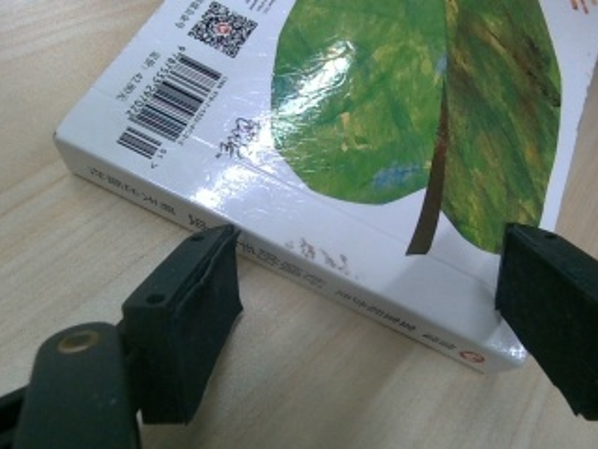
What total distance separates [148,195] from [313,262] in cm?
4.6

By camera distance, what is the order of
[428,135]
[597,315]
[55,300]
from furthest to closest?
[428,135] → [55,300] → [597,315]

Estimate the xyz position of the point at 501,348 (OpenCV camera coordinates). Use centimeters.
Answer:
(4.8, 3.0, 9.3)

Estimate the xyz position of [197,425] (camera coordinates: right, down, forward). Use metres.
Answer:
(-0.023, 0.045, 0.093)

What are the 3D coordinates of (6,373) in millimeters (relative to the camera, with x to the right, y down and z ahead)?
(-62, 32, 90)

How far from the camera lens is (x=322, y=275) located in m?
0.10

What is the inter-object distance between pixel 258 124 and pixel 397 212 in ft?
0.15

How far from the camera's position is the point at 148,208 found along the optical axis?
0.11 metres

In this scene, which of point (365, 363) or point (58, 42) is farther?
point (58, 42)

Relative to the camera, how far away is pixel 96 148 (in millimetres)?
103

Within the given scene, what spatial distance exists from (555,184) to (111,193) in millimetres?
135

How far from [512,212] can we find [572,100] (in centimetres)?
5.8

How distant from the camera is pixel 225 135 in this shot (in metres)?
0.11

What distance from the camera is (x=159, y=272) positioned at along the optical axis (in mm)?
71

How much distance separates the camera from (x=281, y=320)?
4.22 inches

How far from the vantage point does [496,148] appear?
127mm

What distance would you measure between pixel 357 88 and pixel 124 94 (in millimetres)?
67

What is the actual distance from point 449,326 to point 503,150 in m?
0.06

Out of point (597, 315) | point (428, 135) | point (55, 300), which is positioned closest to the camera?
point (597, 315)

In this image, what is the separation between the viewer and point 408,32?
0.442ft

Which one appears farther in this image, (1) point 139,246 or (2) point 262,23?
(2) point 262,23

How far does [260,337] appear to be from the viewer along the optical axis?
0.342 ft
